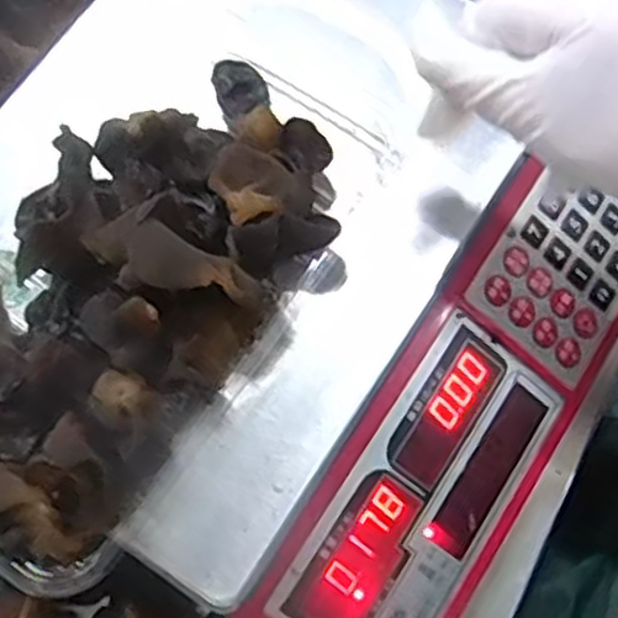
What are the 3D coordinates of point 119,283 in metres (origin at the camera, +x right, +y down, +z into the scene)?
(-0.075, -0.010, 0.326)

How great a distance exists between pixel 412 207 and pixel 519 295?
0.076 m

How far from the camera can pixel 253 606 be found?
34.7cm

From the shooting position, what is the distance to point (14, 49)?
0.451 m

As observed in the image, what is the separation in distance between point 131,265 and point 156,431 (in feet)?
0.216

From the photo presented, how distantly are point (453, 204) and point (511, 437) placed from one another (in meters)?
0.120

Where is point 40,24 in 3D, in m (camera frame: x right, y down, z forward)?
(-0.148, -0.158, 0.450)

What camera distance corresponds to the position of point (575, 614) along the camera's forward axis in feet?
1.388

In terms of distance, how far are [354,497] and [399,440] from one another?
32mm

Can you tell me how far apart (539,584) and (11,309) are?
0.305 meters

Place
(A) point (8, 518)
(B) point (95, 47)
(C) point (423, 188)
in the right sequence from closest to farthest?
(A) point (8, 518) < (C) point (423, 188) < (B) point (95, 47)

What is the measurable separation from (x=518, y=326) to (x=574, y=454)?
9.0cm

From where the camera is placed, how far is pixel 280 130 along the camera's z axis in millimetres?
361

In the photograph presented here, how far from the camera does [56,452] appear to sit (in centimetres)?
29.9

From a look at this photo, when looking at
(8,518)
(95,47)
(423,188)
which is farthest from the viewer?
(95,47)

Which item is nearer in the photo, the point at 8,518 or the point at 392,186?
the point at 8,518

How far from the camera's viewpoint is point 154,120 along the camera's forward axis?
353mm

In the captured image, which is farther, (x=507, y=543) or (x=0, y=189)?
(x=507, y=543)

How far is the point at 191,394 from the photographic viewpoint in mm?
330

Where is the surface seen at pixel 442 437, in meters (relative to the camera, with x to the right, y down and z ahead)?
(0.062, 0.059, 0.381)

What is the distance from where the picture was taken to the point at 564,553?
0.444m

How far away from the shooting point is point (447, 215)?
0.360 metres

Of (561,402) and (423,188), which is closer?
(423,188)
